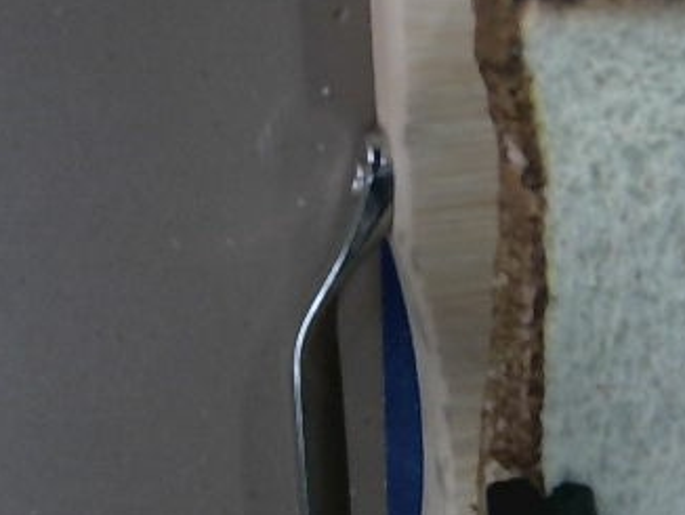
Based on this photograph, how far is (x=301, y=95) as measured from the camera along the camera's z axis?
16.1 centimetres

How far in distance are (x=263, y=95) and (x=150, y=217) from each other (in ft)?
0.089

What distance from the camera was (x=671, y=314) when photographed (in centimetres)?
15.2

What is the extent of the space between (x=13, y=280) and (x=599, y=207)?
94 mm

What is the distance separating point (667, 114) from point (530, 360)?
0.043 m

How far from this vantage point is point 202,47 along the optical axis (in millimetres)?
157

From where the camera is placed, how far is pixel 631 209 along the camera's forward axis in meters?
0.145

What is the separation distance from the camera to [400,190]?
16.0 cm

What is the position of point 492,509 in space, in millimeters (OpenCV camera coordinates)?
(23, 38, 150)

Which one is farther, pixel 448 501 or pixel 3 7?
pixel 448 501

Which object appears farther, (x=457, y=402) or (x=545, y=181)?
(x=457, y=402)

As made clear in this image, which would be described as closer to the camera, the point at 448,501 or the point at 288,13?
the point at 288,13

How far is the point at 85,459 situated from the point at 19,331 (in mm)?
26

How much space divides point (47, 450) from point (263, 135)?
65 mm

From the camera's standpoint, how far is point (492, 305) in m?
0.163

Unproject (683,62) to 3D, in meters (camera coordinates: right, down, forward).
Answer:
(0.050, -0.029, 0.139)

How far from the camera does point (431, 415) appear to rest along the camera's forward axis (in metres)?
0.175

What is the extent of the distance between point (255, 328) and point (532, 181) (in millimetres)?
58

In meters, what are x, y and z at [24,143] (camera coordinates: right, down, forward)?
(-0.049, -0.018, 0.159)

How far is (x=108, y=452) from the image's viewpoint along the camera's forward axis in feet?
0.581

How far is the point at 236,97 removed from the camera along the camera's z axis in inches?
6.31
